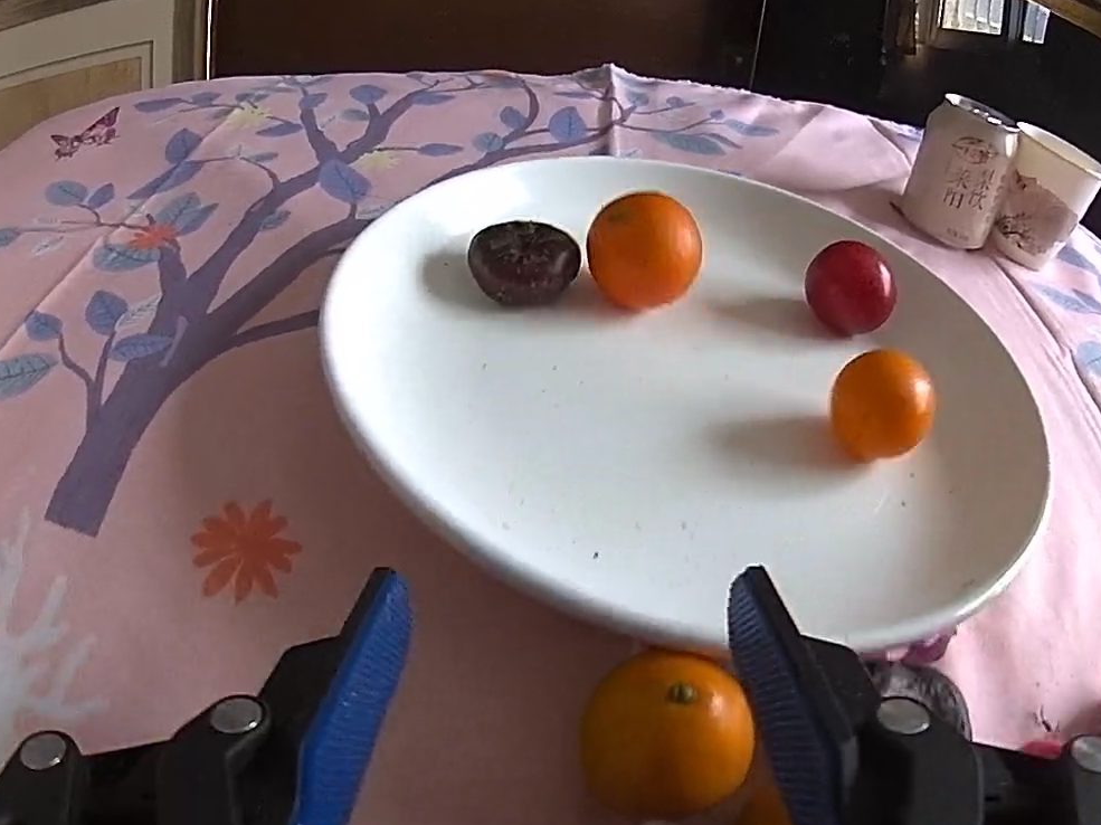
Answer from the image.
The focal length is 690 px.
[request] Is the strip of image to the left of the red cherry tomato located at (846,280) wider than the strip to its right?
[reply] yes
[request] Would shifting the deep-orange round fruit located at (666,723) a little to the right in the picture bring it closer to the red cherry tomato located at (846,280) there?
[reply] yes
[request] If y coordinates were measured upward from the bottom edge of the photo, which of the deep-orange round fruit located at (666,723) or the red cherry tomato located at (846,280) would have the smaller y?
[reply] the deep-orange round fruit
